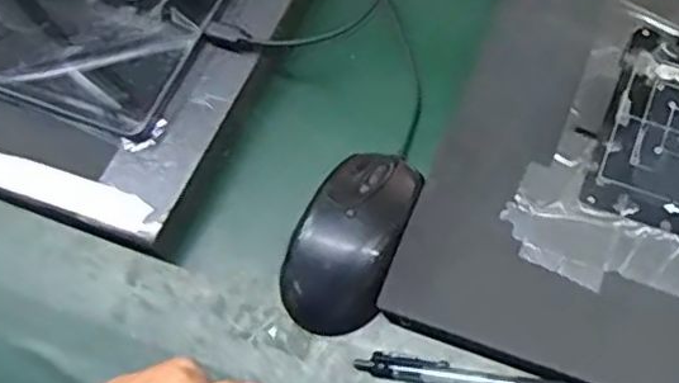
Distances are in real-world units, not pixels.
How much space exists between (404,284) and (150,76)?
19.6 centimetres

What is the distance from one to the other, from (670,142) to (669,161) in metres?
0.013

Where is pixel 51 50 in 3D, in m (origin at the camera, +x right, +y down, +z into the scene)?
(-0.169, -0.085, 0.486)

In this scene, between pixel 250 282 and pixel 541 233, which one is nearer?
pixel 541 233

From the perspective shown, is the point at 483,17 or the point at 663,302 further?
the point at 483,17

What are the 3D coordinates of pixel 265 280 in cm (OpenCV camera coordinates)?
(-4.1, 5.2, 45.2)

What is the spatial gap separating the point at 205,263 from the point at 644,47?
0.299m

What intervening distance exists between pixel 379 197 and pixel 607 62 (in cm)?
16.5

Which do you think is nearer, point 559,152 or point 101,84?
point 559,152

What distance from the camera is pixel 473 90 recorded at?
454mm

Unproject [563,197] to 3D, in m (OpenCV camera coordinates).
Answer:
(0.128, 0.003, 0.411)

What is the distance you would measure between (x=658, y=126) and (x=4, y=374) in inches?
15.77

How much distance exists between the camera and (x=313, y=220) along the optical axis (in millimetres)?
436

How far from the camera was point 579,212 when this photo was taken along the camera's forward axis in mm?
406

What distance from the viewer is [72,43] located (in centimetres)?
48.5

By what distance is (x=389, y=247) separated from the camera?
42.0cm

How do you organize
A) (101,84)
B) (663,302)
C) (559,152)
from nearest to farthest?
(663,302)
(559,152)
(101,84)

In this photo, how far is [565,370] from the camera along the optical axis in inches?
15.25

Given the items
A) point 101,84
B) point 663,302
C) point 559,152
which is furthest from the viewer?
point 101,84

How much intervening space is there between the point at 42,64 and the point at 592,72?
33.2 cm

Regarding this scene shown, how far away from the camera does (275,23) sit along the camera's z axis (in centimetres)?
48.9

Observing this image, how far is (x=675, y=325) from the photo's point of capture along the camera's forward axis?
377 millimetres

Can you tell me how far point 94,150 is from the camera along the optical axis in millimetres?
460
